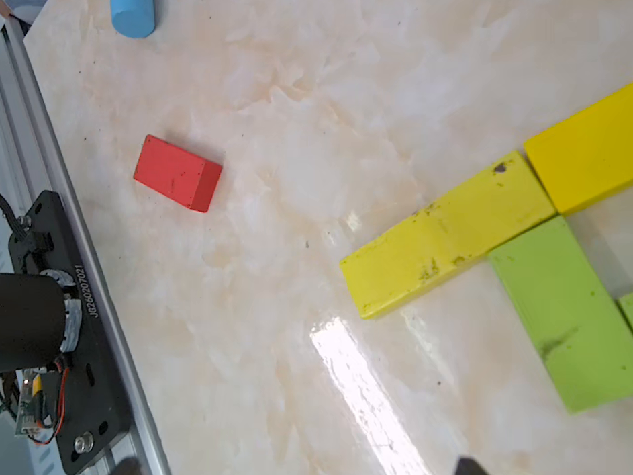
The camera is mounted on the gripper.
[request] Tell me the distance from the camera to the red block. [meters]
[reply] Approx. 0.279 metres.
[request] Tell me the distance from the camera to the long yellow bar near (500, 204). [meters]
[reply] Approx. 0.179 metres.
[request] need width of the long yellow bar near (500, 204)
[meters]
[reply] Approx. 0.029 metres.
